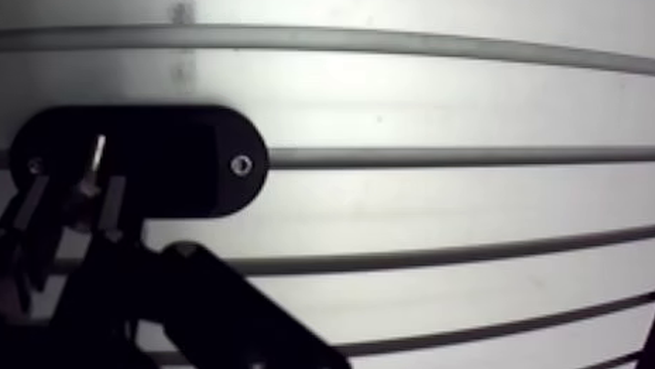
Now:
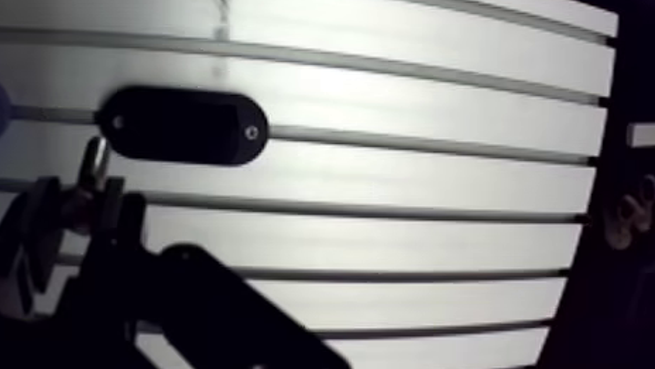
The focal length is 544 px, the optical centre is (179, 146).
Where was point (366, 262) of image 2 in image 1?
[415, 323]
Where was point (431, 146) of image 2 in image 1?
[500, 156]
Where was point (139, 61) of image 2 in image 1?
[63, 69]
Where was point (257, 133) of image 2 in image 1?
[250, 165]
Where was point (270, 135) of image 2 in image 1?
[270, 163]
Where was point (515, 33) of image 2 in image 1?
out of view
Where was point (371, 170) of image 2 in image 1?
[422, 199]
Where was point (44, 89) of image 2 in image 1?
out of view
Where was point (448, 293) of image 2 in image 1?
[518, 344]
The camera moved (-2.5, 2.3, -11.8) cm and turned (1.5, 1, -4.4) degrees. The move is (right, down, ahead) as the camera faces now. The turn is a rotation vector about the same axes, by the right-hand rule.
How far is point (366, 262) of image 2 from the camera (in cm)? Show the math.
Same point in image 1: (415, 323)
Lens distortion: too large to triangulate
Estimated depth ≈ 36.7 cm
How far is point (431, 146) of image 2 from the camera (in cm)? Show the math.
Same point in image 1: (500, 156)
Lens distortion: too large to triangulate
Estimated depth ≈ 35.3 cm
